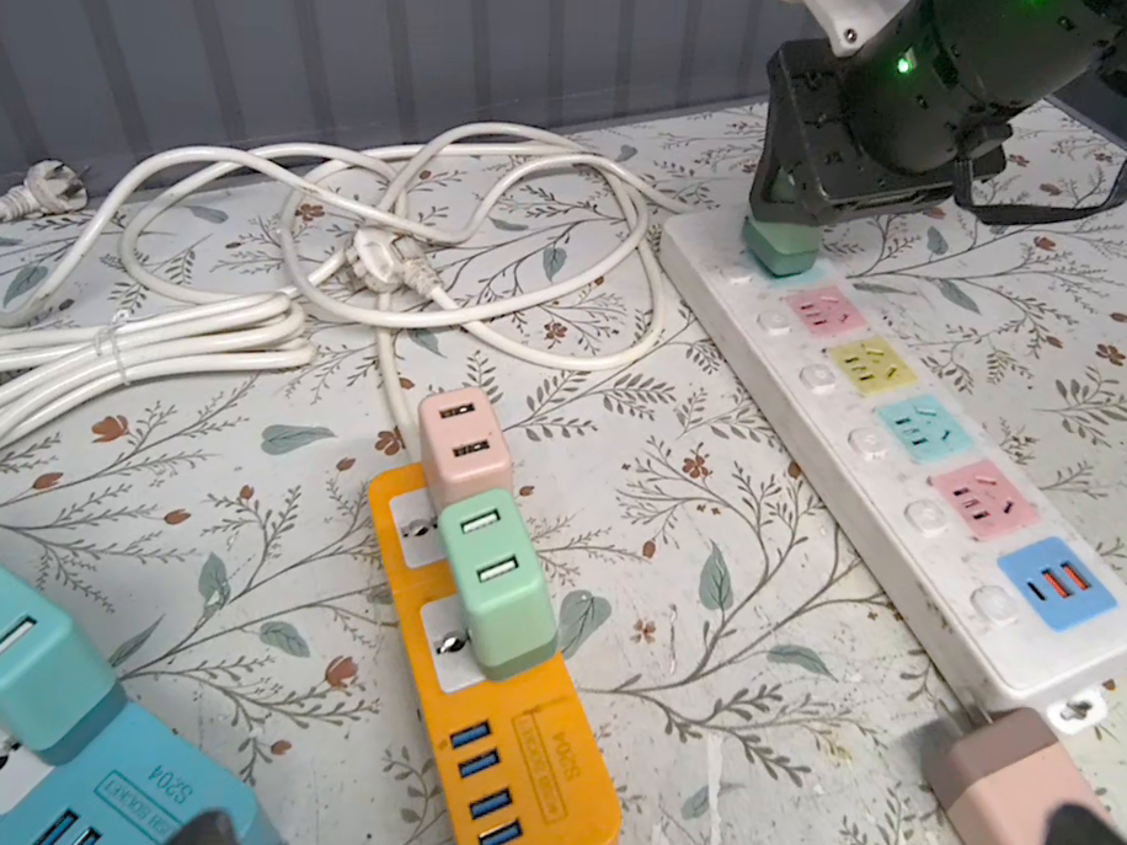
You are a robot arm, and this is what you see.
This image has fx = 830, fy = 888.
1. Which word wrongly describes where the pink plug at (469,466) is relative to the white power strip, right or left?
Right.
2. The arm must reach the pink plug, starting from the white power strip; which direction across the image is that, left or right?
Left.
